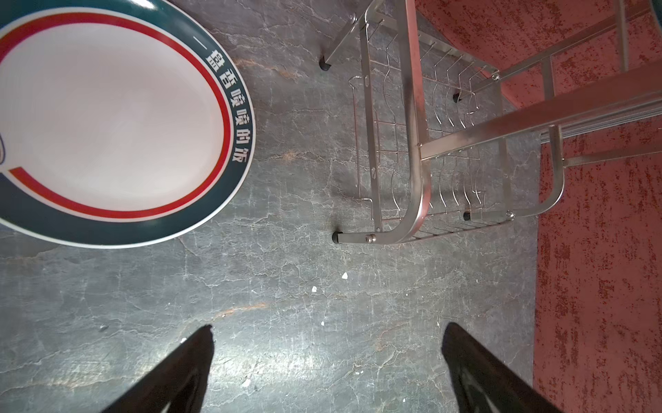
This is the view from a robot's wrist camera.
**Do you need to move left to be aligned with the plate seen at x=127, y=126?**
Yes.

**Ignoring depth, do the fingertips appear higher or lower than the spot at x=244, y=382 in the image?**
Higher.

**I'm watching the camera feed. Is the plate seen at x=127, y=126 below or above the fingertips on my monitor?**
Above.

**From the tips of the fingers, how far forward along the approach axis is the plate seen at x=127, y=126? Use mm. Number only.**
136

